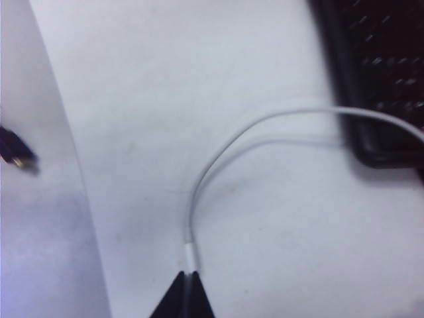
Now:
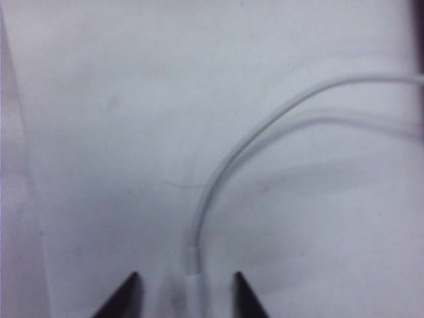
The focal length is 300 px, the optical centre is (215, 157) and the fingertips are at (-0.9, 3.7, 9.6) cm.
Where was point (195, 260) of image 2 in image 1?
[190, 235]
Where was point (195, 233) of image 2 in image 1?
[188, 218]
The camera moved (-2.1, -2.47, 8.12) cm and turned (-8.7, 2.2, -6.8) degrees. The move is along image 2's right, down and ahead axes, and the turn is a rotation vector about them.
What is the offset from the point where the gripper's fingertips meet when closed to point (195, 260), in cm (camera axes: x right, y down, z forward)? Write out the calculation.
In image 1: (190, 235)
Lens distortion: small
Without the rotation = (190, 235) rotated by (8.7, -2.2, 6.8) degrees = (173, 184)
Disparity in y = 184 − 260 = -76 px
Pixels from centre = 184 − 157 = 27 px
Depth = (focal length × move down − pixels from centre × move ahead) ÷ disparity = (300 × (-2.47) − 27 × 8.12) ÷ (-76) = (-741 − 219.24) ÷ (-76) = -960.24 ÷ (-76) = 12.6 cm
Right of the camera = (x − centre x) × depth ÷ focal length = (195 − 215) × 12.6 ÷ 300 = -0.8 cm
Down from the camera = (y − centre y) × depth ÷ focal length = (260 − 157) × 12.6 ÷ 300 = 4.3 cm
Offset = (right, down, depth) − fingertips = (-0.8, 4.3, 12.6) − (-0.9, 3.7, 9.6) = (0.1, 0.6, 3.0) cm
If I closed now, would that point be between the fingertips? no
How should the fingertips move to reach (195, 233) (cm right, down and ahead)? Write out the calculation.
In image 1: (188, 218)
Lens distortion: small
Without the rotation = (188, 218) rotated by (8.7, -2.2, 6.8) degrees = (173, 168)
Disparity in y = 168 − 233 = -65 px
Pixels from centre = 168 − 157 = 11 px
Depth = (focal length × move down − pixels from centre × move ahead) ÷ disparity = (300 × (-2.47) − 11 × 8.12) ÷ (-65) = (-741 − 89.32) ÷ (-65) = -830.32 ÷ (-65) = 12.8 cm
Right of the camera = (x − centre x) × depth ÷ focal length = (195 − 215) × 12.8 ÷ 300 = -0.9 cm
Down from the camera = (y − centre y) × depth ÷ focal length = (233 − 157) × 12.8 ÷ 300 = 3.2 cm
Offset = (right, down, depth) − fingertips = (-0.9, 3.2, 12.8) − (-0.9, 3.7, 9.6) = (0.0, -0.5, 3.2) cm
If I closed now, would that point be between the fingertips? no
